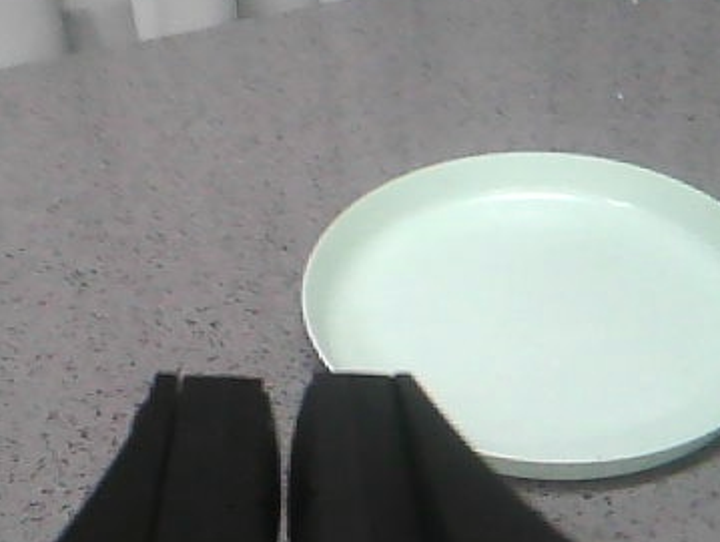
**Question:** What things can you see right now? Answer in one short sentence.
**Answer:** I can see a pale green plate, some white objects at the top left edge, and my dark gripper fingers.

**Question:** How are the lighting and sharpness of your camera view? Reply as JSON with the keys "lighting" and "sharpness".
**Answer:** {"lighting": "adequate", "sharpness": "slightly soft"}

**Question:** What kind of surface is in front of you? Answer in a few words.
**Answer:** A speckled grey countertop

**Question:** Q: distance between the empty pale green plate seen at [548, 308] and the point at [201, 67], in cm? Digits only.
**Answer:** 32.0

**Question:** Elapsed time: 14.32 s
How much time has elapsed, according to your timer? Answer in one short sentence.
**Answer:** The elapsed time is 14.32 s.

